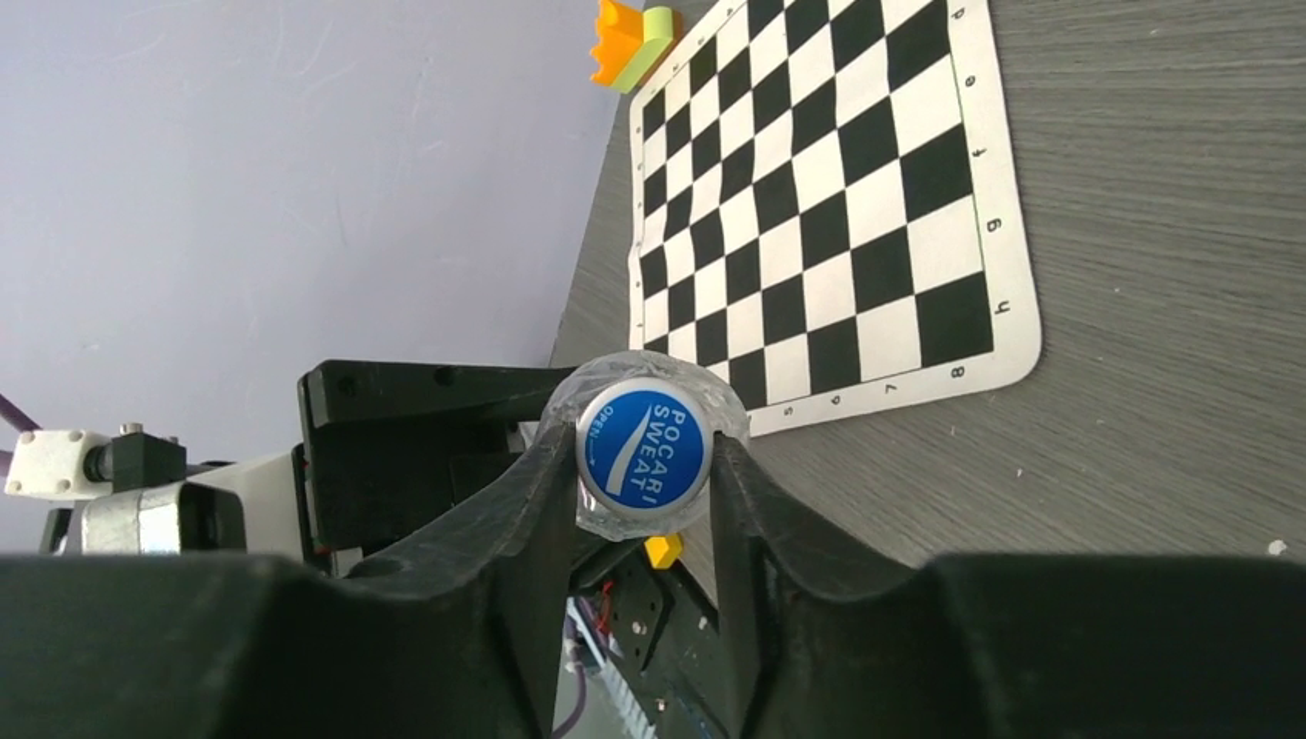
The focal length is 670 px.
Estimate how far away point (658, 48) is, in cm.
55.7
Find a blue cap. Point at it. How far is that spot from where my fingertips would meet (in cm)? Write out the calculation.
Where the fingertips would meet: pixel (642, 446), depth ≈ 14.9 cm
Blue cap: pixel (641, 427), depth ≈ 13.6 cm
Forward = object depth − fingertip depth = 13.6 − 14.9 = -1.3 cm
Right of the fingertips ≈ 0.0 cm
Down from the fingertips ≈ -0.5 cm
Distance = √(forward² + right² + down²) = √((-1.3)² + 0.0² + (-0.5)²) = 1.4 cm
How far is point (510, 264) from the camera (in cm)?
74.1
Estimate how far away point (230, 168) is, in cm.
60.2
